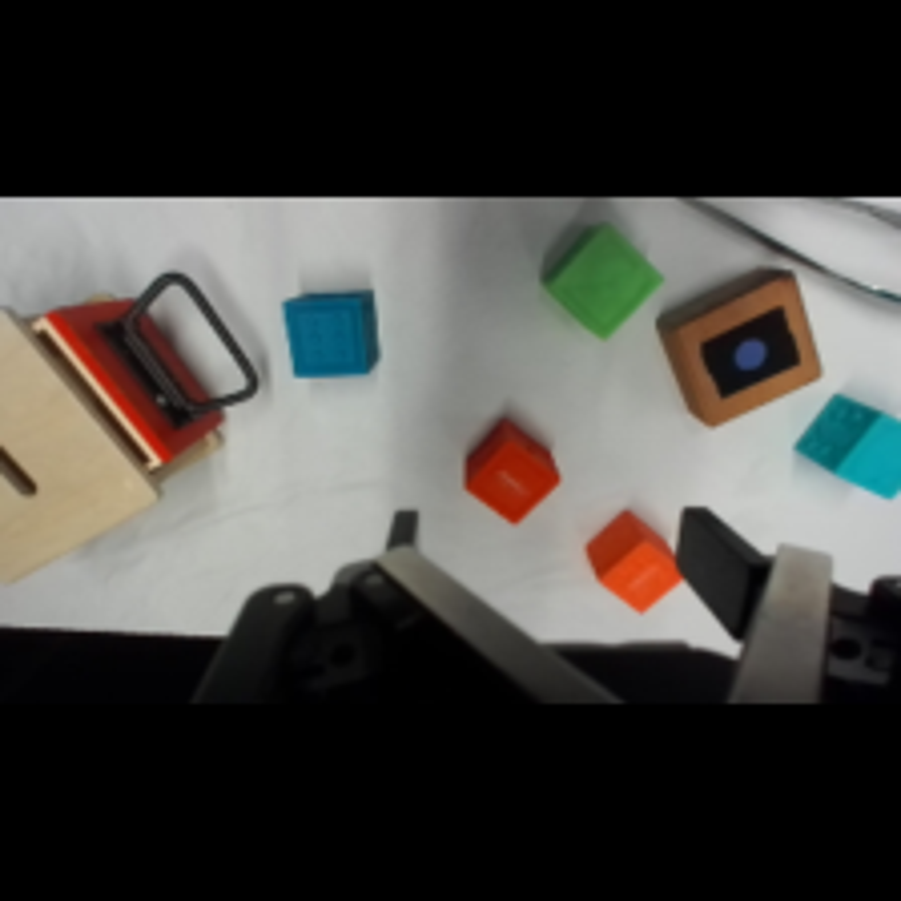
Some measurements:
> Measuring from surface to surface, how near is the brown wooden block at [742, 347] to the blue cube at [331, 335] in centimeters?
~21.3 centimetres.
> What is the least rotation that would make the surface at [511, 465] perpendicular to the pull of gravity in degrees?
~1 degree.
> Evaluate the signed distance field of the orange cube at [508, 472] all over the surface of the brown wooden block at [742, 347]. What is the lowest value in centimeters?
~11.0 centimetres.
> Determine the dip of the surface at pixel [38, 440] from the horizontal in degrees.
~3 degrees.
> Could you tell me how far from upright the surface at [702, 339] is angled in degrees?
~85 degrees.
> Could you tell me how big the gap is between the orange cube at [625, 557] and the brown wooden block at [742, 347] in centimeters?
~9.9 centimetres.
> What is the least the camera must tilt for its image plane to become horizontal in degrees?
~21 degrees.
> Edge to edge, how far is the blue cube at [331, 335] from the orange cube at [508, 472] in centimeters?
~10.5 centimetres.
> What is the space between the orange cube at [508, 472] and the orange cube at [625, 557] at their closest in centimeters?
~8.2 centimetres.
